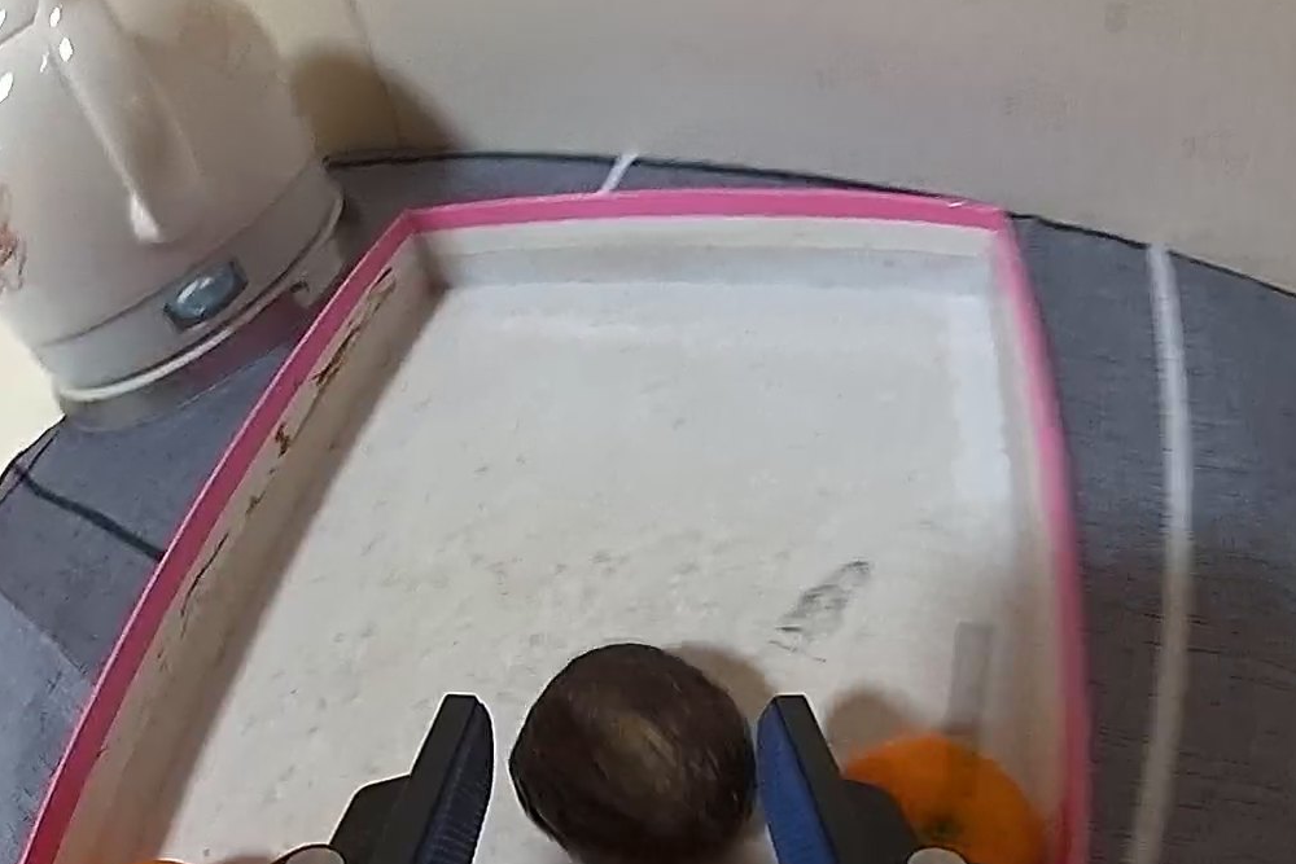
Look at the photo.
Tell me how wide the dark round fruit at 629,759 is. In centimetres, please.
Approx. 4.0 centimetres.
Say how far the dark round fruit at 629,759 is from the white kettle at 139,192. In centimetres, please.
Approx. 18.1 centimetres.
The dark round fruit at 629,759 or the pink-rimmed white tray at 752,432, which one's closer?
The dark round fruit.
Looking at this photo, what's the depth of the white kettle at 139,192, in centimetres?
Approx. 16.6 centimetres.
